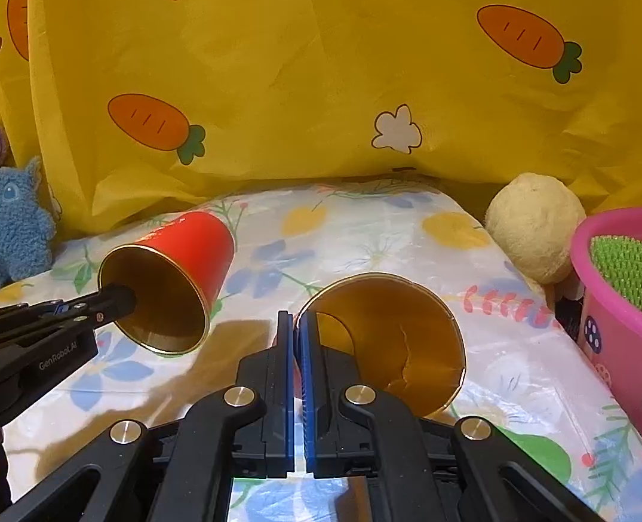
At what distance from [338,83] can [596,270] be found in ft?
1.037

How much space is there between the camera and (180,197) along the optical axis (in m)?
0.533

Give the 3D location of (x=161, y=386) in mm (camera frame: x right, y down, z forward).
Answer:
(-125, 102, 263)

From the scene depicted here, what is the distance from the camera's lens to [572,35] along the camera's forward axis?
14.01 inches

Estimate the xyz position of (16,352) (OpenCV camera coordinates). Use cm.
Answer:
(-10.5, 3.5, 9.4)

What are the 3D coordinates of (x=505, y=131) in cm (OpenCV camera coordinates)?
(26.6, -17.8, 45.5)

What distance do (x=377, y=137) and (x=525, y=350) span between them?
0.932 feet

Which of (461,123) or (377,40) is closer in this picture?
(377,40)

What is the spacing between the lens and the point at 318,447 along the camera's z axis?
2.77 inches

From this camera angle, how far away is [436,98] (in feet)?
1.355

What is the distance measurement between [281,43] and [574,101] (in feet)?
1.412

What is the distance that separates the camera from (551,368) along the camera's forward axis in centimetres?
22.1

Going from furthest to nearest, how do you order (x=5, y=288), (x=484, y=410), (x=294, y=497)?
(x=5, y=288)
(x=484, y=410)
(x=294, y=497)

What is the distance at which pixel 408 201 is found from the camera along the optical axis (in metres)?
0.441

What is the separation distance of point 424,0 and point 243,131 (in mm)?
304

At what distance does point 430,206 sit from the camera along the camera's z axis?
16.87 inches

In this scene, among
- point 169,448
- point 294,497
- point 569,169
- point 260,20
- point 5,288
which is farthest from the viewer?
point 569,169

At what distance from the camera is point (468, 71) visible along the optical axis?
42.3cm

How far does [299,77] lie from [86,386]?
0.384 m

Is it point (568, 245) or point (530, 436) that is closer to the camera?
point (530, 436)

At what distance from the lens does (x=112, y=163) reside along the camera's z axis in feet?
1.566

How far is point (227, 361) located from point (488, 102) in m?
0.456

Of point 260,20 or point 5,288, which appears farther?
point 5,288
